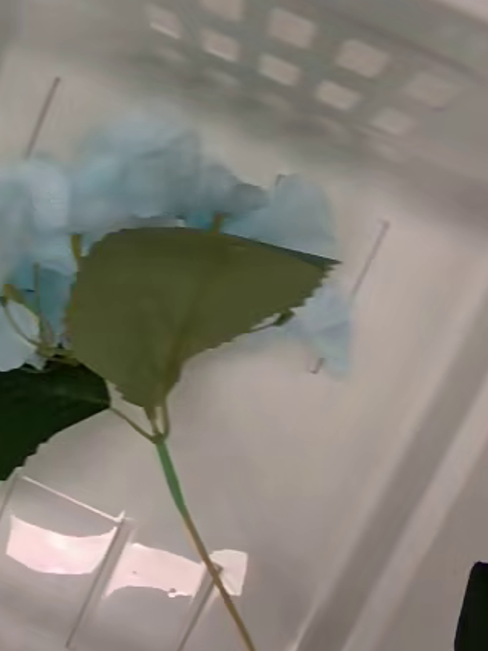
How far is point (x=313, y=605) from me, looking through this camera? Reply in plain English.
That's 301 mm.
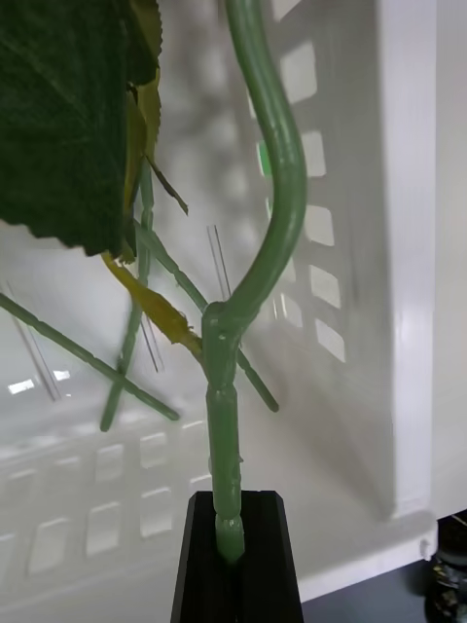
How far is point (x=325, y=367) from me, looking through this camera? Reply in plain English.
That's 178 mm.
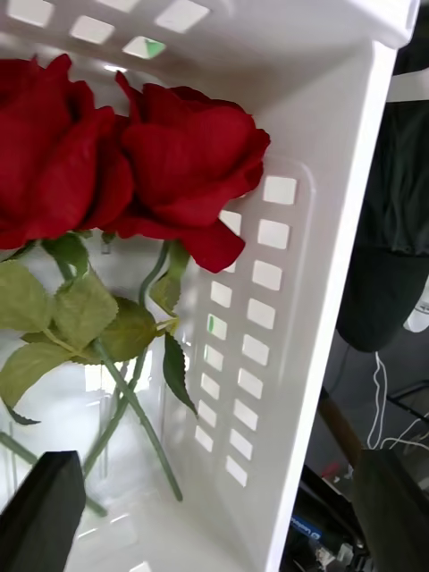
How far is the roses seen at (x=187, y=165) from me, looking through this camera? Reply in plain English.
That's 151 mm.
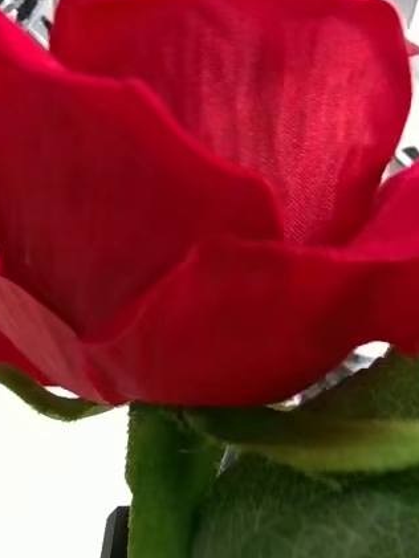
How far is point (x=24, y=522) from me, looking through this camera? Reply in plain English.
That's 488 mm.
